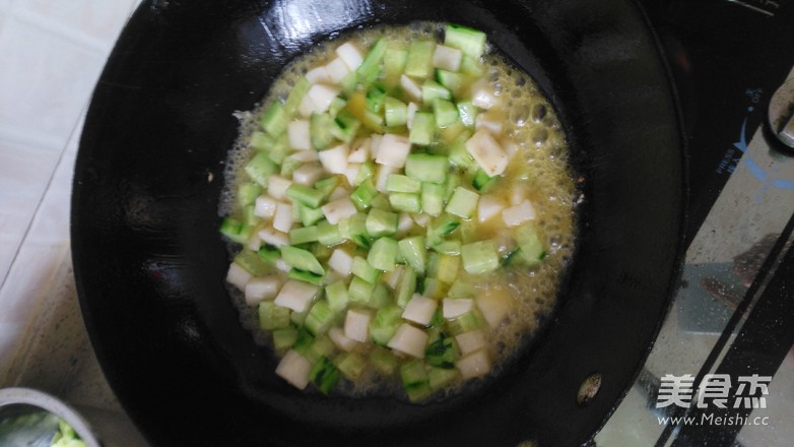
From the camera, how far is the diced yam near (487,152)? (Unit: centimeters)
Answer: 42.9 centimeters.
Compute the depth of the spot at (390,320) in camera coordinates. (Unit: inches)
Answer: 17.3 inches.
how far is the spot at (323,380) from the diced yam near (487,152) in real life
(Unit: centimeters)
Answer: 14.7 centimeters.
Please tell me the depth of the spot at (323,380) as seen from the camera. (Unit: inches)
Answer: 17.5 inches.
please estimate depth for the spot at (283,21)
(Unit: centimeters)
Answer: 46.2 centimeters.
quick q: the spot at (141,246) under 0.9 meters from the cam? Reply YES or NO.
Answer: YES.
